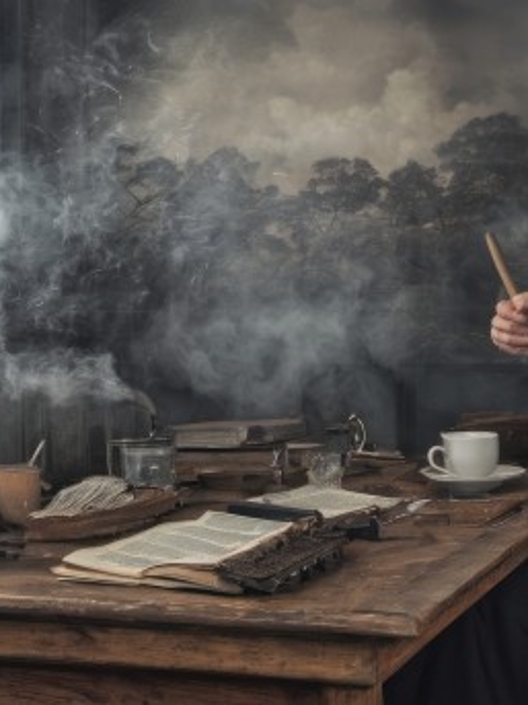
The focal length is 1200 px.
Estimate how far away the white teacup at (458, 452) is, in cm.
308.6
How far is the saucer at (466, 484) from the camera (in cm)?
303.7
